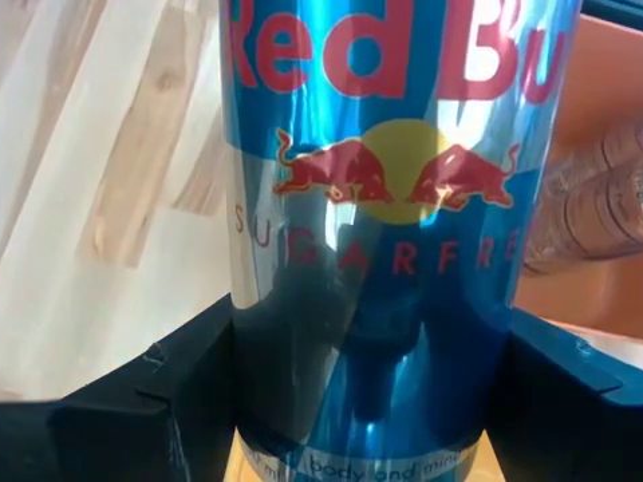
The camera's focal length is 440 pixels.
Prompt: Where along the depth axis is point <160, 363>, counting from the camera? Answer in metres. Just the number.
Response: 0.067

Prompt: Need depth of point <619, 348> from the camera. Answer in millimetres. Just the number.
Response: 338

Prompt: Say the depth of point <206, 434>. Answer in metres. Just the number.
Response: 0.071

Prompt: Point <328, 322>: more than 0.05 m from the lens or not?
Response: yes

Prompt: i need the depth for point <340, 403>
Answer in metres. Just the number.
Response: 0.069

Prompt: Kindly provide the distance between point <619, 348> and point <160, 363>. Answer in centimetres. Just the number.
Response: 38.0

